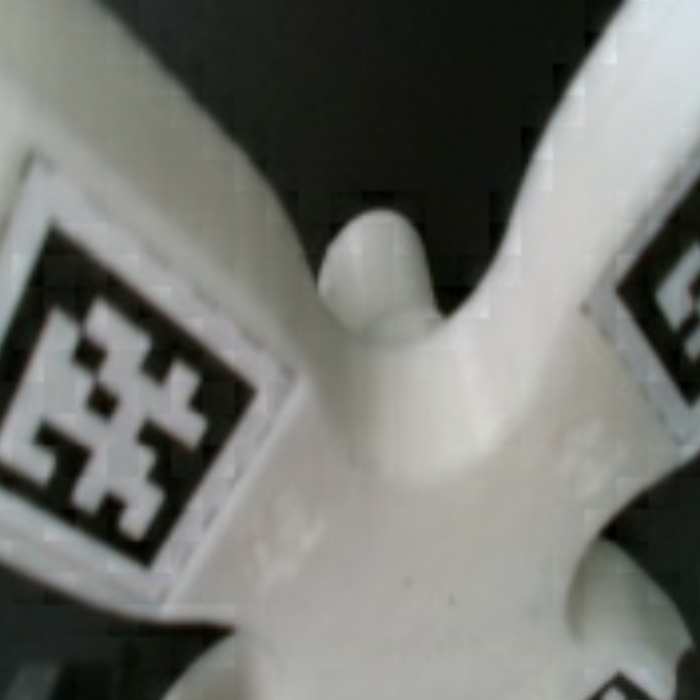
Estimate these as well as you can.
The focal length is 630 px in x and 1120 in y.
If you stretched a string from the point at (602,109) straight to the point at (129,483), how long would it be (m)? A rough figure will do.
0.05 m
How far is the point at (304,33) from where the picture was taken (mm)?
108 mm
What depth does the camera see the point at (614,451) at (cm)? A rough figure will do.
8 cm
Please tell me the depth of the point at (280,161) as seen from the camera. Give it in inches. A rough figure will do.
4 in
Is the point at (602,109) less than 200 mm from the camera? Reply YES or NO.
YES
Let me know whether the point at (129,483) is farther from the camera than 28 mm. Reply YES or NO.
YES
